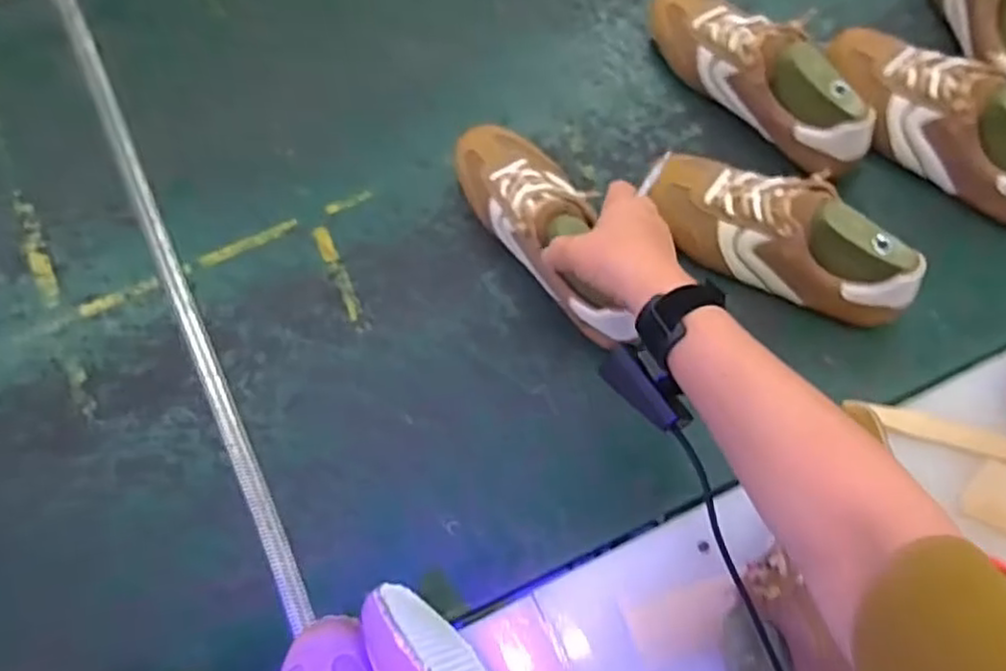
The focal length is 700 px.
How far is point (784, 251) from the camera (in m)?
0.606
